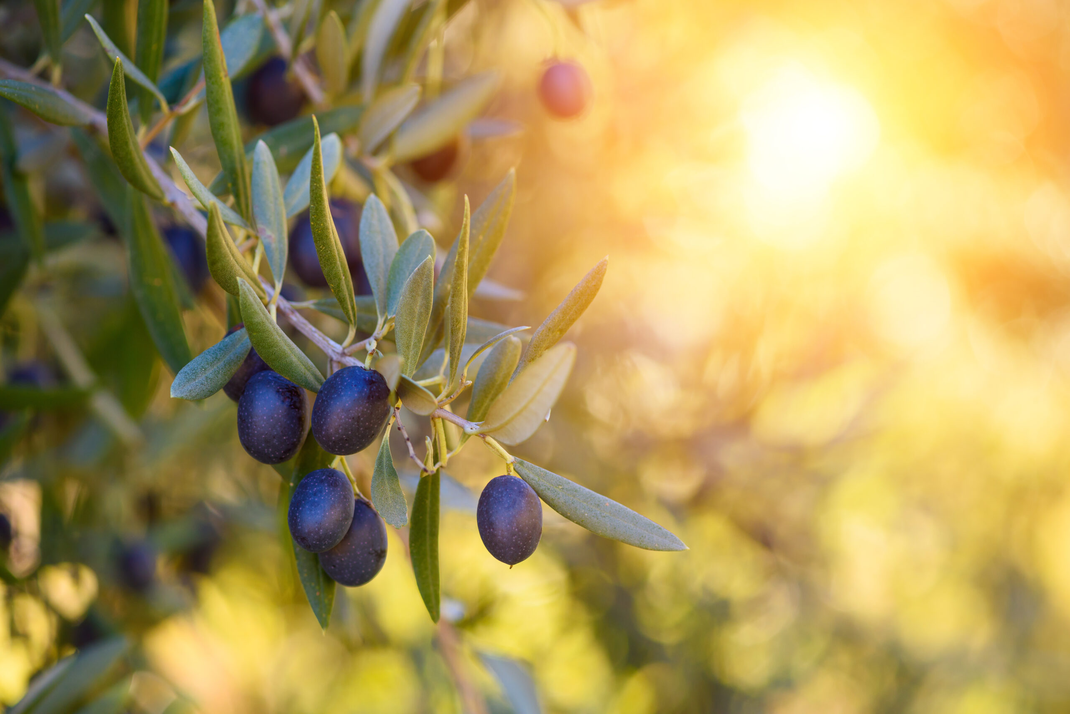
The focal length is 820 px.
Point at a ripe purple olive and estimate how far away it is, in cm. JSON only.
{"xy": [271, 418], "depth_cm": 18.3}
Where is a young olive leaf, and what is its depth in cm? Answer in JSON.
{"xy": [327, 234], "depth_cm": 18.6}
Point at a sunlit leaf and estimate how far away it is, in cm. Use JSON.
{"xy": [597, 510], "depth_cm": 18.7}
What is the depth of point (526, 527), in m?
0.183
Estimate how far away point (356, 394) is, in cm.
17.4
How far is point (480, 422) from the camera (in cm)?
19.3
